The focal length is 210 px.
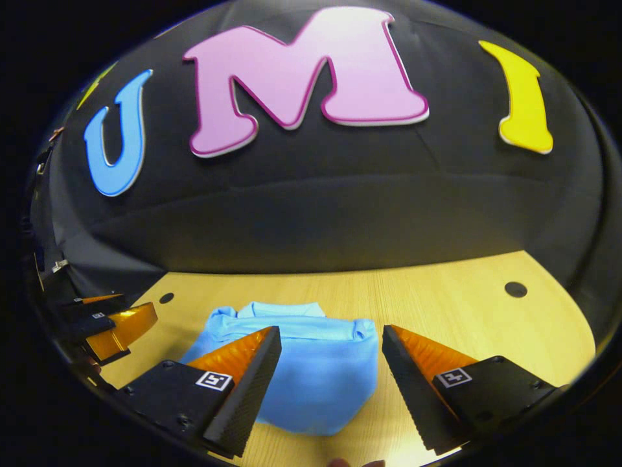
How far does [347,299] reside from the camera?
14.70 inches

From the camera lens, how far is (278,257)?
0.45 m

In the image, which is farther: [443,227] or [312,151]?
[443,227]

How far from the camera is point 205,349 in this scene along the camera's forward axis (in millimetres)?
292

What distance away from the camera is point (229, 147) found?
0.28 meters

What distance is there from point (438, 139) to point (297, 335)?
0.41 metres

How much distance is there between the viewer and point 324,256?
430mm

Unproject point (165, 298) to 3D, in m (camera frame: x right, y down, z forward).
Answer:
(-0.428, 0.207, 0.468)

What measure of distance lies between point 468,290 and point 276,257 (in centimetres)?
40.8

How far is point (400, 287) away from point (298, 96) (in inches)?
16.29

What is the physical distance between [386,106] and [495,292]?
41.5cm

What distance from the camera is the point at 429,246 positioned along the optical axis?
375mm

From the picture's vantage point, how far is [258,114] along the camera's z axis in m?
0.25

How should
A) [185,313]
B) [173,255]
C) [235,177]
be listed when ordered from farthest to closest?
1. [173,255]
2. [185,313]
3. [235,177]

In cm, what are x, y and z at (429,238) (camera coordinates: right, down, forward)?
(23.3, 1.0, 36.2)

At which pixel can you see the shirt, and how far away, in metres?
[321,383], 0.212 metres

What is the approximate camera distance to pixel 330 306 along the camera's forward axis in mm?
367

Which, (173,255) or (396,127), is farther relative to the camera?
(173,255)
